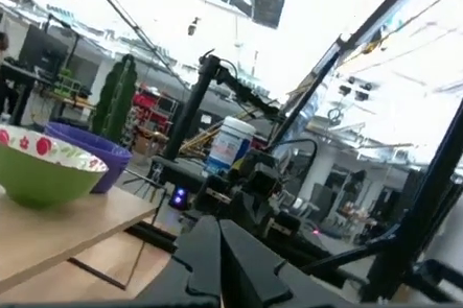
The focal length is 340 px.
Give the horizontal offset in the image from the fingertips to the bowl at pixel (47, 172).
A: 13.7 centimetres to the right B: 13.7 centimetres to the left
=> B: 13.7 centimetres to the left
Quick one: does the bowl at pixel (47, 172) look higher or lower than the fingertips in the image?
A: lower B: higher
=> B: higher
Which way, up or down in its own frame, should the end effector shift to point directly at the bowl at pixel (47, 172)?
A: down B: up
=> A: down
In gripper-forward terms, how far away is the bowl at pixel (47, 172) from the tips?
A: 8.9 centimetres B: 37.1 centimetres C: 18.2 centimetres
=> C: 18.2 centimetres
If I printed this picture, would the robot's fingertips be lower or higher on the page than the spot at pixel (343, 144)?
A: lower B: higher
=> A: lower
